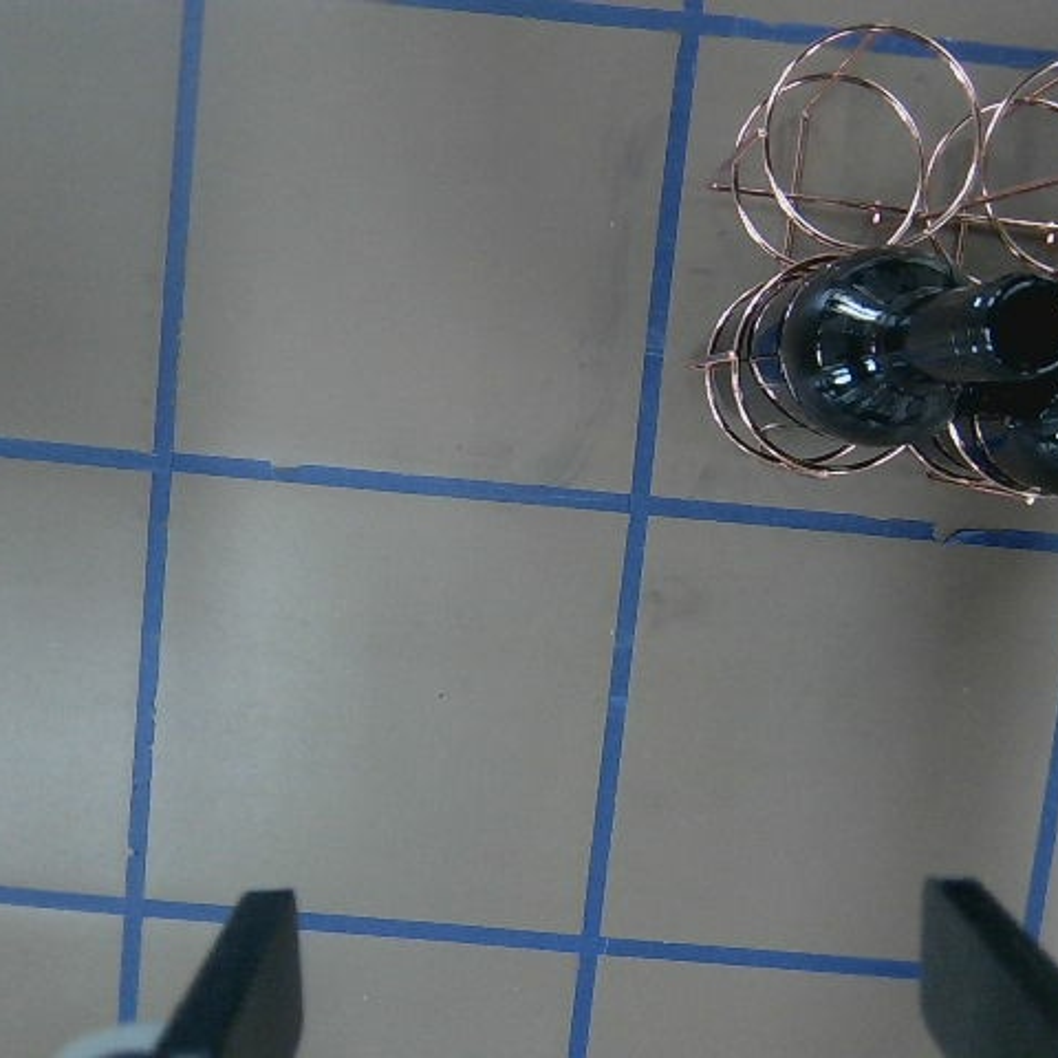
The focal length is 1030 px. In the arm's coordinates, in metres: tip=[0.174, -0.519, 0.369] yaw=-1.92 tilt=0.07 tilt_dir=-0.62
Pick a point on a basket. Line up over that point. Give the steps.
Basket: at (918, 195)
Going straight down, the gripper lands at: (540, 608)
Gap right in the picture ≈ 0.175 m
Gap up in the picture ≈ 0.191 m
Picture right, in the arm's axes = (cos(yaw), sin(yaw)) = (cos(-1.92), sin(-1.92)) = (-0.342, -0.940)
Picture up, in the arm's axes = (-sin(yaw), cos(yaw)) = (0.940, -0.342)
Move = gap right × picture right + gap up × picture up = 0.175 × (-0.342, -0.940) + 0.191 × (0.940, -0.342) = (0.120, -0.230) m
Goal = tip + move = (0.174, -0.519) + (0.120, -0.230) = (0.294, -0.749) m
Distance to move = √(0.120² + (-0.230)²) = 0.259 m
Lined up to begin with (within 0.02 m)? 0.259 ≥ 0.02, so no
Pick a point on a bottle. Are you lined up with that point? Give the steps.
Bottle: at (900, 355)
Going straight down, the gripper lands at: (540, 608)
Gap right in the picture ≈ 0.111 m
Gap up in the picture ≈ 0.102 m
Picture right, in the arm's axes = (cos(yaw), sin(yaw)) = (cos(-1.92), sin(-1.92)) = (-0.342, -0.940)
Picture up, in the arm's axes = (-sin(yaw), cos(yaw)) = (0.940, -0.342)
Move = gap right × picture right + gap up × picture up = 0.111 × (-0.342, -0.940) + 0.102 × (0.940, -0.342) = (0.058, -0.139) m
Goal = tip + move = (0.174, -0.519) + (0.058, -0.139) = (0.232, -0.658) m
Distance to move = √(0.058² + (-0.139)²) = 0.151 m
Lined up (within 0.02 m)? 0.151 ≥ 0.02, so no
